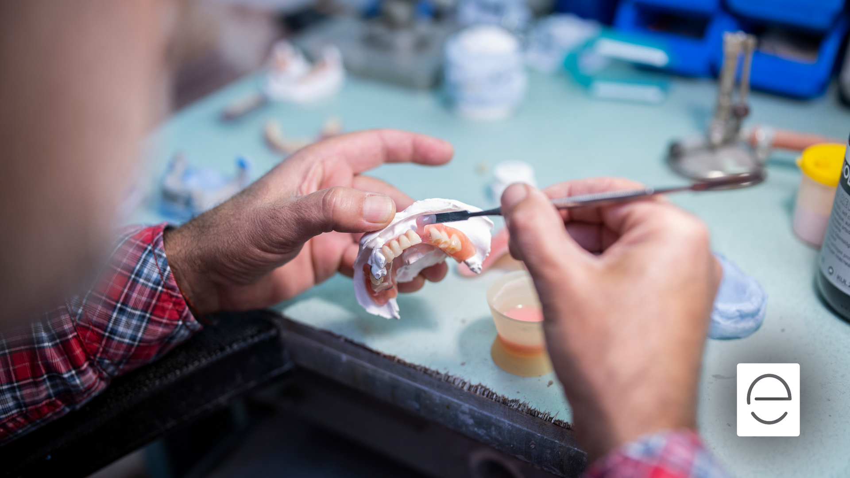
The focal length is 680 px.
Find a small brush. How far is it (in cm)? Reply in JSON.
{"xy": [608, 198], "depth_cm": 29.6}
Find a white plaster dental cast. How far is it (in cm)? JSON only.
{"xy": [415, 252], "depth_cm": 35.2}
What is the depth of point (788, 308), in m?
0.379
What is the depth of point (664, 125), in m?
0.563
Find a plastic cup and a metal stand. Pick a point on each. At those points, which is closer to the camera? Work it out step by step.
Plastic cup: at (514, 332), depth ≈ 34.6 cm
Metal stand: at (723, 123), depth ≈ 50.7 cm
Compare the depths: 34.6 < 50.7
Closer: plastic cup
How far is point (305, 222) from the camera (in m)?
0.330
